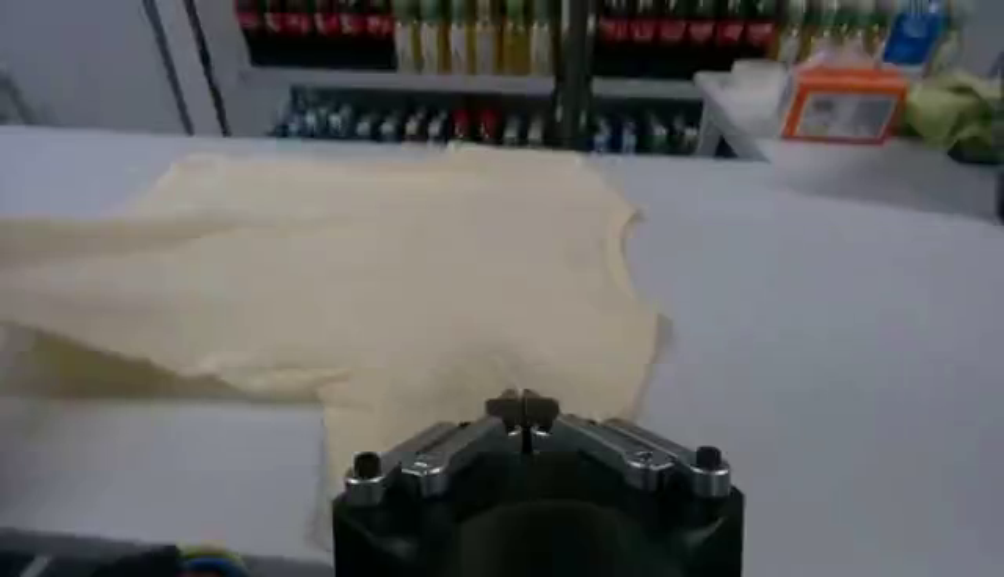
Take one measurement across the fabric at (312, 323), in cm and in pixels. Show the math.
Actual span: about 48.3 cm
Opposite edges: (45, 331), (655, 313)
Apparent span = sqrt((655 - 45)^2 + (331 - 313)^2) = 610 px
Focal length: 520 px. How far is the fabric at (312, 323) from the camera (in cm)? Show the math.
Depth = focal length * actual span / apparent span = 520 * 48.3 / 610 = 41.2 cm
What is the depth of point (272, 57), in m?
1.450
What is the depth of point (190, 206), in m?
0.580
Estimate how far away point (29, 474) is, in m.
0.296
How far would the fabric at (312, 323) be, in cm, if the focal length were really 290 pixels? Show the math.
Depth = focal length * actual span / apparent span = 290 * 48.3 / 610 = 23.0 cm
